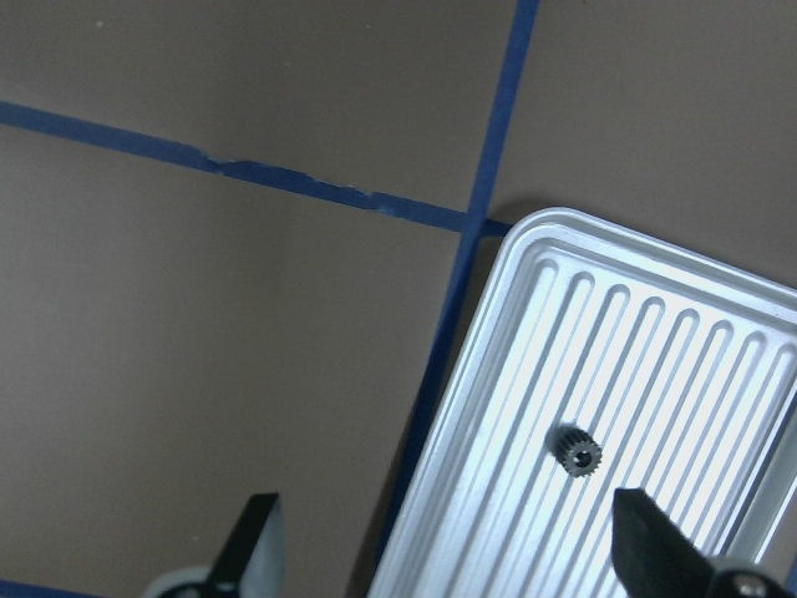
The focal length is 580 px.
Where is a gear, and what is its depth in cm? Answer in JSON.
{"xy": [577, 451], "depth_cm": 28.9}
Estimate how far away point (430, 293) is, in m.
0.282
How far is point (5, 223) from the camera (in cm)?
26.4
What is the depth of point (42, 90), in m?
0.255
